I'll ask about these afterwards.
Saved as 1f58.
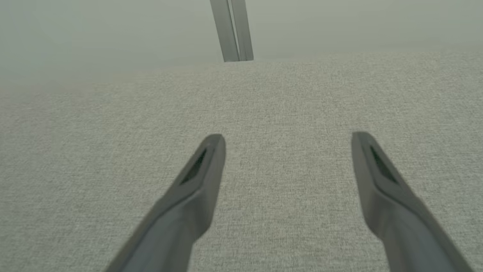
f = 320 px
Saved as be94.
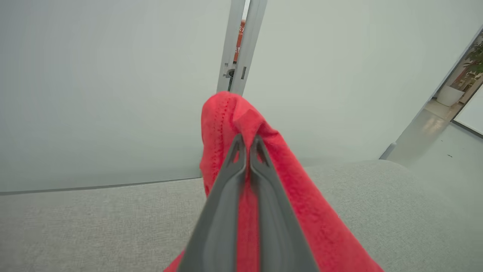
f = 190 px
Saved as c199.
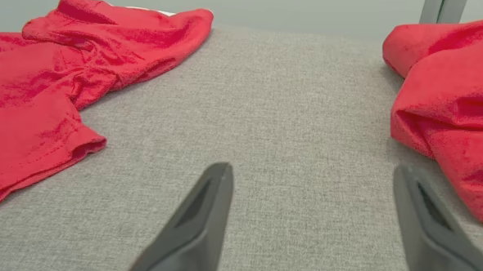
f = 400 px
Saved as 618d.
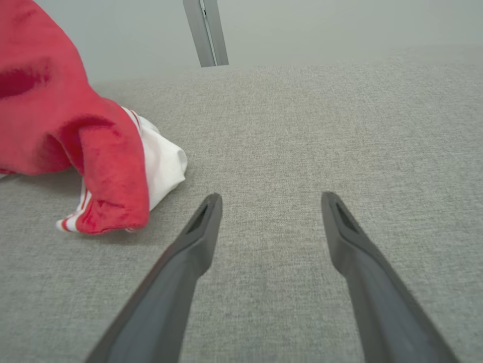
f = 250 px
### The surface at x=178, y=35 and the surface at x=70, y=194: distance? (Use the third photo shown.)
0.217 meters

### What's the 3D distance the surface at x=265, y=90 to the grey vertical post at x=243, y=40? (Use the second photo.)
0.155 meters

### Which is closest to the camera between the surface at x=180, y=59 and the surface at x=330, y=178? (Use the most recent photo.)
the surface at x=330, y=178

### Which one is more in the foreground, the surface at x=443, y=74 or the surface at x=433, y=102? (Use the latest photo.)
the surface at x=433, y=102

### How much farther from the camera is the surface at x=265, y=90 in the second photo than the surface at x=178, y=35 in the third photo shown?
0.147 meters

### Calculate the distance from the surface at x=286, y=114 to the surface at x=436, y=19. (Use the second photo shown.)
0.619 meters

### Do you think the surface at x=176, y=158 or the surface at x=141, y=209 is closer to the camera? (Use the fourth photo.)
the surface at x=141, y=209

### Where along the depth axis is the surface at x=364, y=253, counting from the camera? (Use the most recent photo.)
0.075 meters

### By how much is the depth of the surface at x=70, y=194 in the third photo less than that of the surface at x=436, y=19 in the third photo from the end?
0.351 meters

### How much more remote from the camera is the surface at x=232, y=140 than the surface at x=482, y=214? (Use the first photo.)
0.097 meters

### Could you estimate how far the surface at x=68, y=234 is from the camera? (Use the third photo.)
0.220 meters

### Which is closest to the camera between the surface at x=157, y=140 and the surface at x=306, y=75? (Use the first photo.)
the surface at x=157, y=140

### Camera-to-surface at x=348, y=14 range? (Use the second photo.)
0.502 meters

